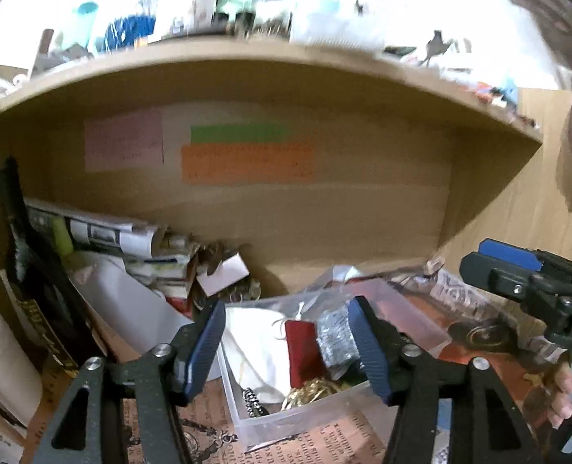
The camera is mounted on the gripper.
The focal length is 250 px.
**Depth reading at the spot at pixel (414, 169) in centimeters? Format: JSON**
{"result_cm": 42.7}

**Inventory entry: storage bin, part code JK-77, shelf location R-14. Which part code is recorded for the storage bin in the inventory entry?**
JK-77

**Camera distance of the spot located at (223, 274) in centimeters? Format: JSON**
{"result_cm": 34.6}

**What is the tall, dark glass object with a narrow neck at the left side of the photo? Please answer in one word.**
Bottle

**Depth to the spot at pixel (192, 262), please. (Unit: centimeters) Format: JSON**
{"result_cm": 33.7}

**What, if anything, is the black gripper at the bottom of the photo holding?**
Nothing visible

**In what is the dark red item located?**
In the clear plastic bin

**How far does the camera sit from the red pouch located at (303, 355) in centimeters? Format: JSON**
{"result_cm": 21.9}

